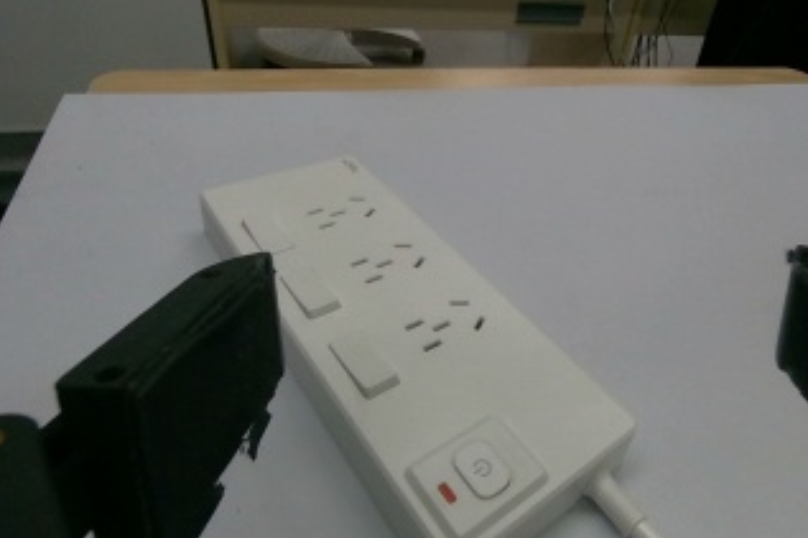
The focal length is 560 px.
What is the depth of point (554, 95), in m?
0.492
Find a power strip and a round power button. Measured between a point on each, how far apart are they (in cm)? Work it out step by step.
Power strip: at (404, 342), depth ≈ 21.6 cm
Round power button: at (477, 467), depth ≈ 17.7 cm
Offset across the image ≈ 4.4 cm
Depth offset = 21.6 − 17.7 = 3.9 cm
Distance = √(offset across the image² + depth offset²) = √(4.4² + 3.9²) = 5.9 cm
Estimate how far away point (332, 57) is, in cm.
183.0
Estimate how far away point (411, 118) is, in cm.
42.2
